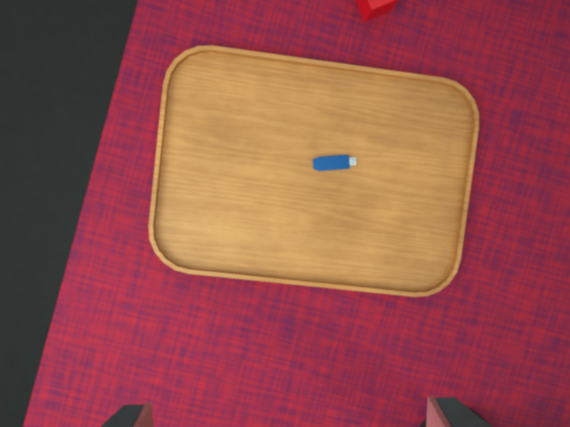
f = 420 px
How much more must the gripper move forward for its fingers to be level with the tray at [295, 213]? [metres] Looks like 0.293 m.
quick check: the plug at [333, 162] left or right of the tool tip My answer: right.
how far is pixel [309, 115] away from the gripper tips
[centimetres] Roughly 32.5 cm.
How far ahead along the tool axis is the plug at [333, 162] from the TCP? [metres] I'd say 0.297 m.
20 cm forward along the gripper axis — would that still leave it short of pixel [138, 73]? yes
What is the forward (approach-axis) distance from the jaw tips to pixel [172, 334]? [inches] About 10.7 in along the axis.
